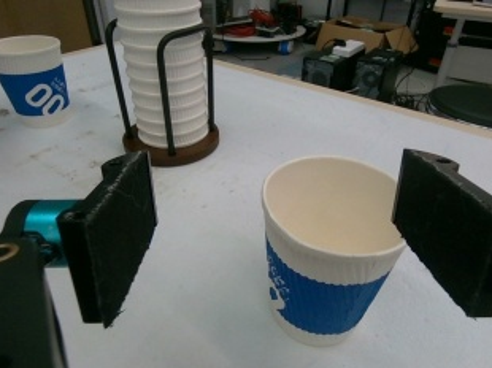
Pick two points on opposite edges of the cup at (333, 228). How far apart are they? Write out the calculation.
Actual size ≈ 10.2 cm
Opposite edges: (328, 157), (343, 337)
Size in the image = sqrt((343 - 328)^2 + (337 - 157)^2) = 181 px
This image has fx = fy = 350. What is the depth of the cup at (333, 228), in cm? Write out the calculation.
Distance from the camera = focal length * actual size / size in the image = 350 * 10.2 / 181 = 19.7 cm
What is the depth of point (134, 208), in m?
0.087
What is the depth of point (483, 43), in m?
2.007
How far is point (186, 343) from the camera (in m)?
0.204
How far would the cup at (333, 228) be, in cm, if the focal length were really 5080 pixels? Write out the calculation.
Distance from the camera = focal length * actual size / size in the image = 5080 * 10.2 / 181 = 286.3 cm
